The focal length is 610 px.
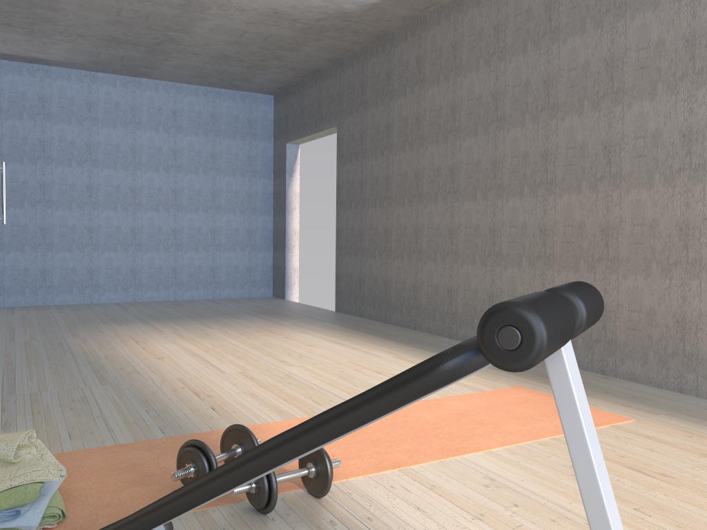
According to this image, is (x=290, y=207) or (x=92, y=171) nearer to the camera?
(x=92, y=171)

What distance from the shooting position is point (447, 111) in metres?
5.06

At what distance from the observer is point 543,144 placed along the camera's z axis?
4.15 m

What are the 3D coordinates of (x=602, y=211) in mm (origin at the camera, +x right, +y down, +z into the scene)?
(1519, -327, 3737)

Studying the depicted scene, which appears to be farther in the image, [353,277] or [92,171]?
[92,171]

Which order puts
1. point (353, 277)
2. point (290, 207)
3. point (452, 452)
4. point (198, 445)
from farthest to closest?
point (290, 207), point (353, 277), point (452, 452), point (198, 445)

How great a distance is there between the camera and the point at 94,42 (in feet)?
20.3

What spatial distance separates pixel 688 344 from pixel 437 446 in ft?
5.64

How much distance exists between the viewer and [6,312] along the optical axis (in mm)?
6398

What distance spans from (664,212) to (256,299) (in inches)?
220

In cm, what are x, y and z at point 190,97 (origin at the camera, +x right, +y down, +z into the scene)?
(-209, -215, 785)

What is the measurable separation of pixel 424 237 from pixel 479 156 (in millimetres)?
936

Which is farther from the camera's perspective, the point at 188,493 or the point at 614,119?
the point at 614,119

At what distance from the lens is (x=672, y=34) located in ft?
10.9

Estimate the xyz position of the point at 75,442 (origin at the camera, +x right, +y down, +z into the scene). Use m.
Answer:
(-1.10, 0.70, 2.42)

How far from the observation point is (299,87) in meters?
7.64

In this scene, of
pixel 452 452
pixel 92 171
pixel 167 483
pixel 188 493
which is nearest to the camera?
pixel 188 493

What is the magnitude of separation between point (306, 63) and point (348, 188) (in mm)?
1529

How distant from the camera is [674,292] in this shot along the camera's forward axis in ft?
10.9

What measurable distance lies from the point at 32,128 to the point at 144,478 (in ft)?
20.3

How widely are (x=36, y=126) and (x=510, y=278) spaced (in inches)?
223

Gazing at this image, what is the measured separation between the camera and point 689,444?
2.48 metres

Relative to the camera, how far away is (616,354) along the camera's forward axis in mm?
3661
